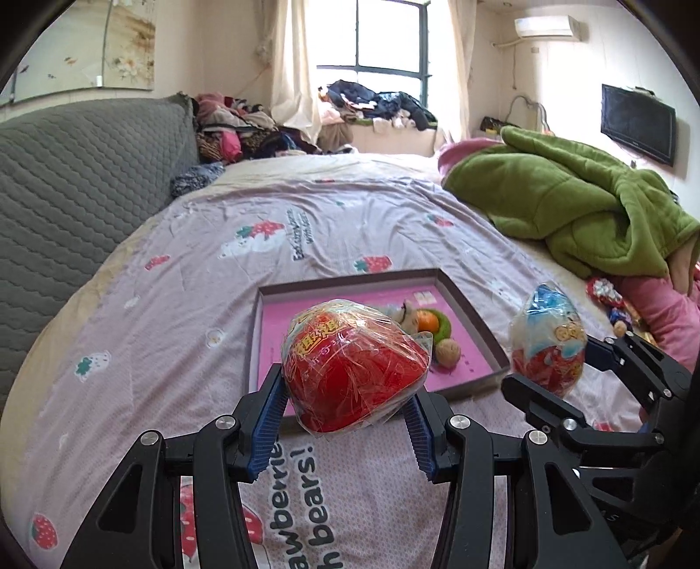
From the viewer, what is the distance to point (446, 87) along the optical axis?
2.16 metres

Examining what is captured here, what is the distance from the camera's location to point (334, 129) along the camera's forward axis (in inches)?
89.51

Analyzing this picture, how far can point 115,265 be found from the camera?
0.52 m

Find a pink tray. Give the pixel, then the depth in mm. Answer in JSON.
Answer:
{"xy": [477, 324], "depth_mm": 342}

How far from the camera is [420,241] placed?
567 mm

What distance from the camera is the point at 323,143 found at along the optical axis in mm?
2281

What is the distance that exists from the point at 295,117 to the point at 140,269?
6.803 ft

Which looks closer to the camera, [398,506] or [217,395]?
[398,506]

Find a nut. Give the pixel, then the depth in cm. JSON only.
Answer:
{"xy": [448, 351], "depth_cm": 29.9}

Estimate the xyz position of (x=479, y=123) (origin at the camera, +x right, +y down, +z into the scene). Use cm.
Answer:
(155.8, -205.2, 236.2)

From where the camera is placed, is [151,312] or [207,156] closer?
[151,312]

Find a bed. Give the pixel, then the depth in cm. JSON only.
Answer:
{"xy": [350, 228], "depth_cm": 61.5}

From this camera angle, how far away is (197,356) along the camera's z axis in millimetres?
316

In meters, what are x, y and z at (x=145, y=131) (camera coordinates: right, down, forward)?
(-0.904, -0.763, 0.782)

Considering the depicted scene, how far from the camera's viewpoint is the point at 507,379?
0.12 meters

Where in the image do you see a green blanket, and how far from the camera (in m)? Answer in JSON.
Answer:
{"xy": [569, 210], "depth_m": 0.477}

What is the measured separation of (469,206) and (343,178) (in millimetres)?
509

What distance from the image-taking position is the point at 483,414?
254mm

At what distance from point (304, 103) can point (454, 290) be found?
2385 millimetres

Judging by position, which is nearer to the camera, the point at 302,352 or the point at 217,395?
the point at 302,352

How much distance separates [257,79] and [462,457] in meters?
2.86

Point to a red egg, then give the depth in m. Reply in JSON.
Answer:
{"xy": [350, 373], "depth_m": 0.084}
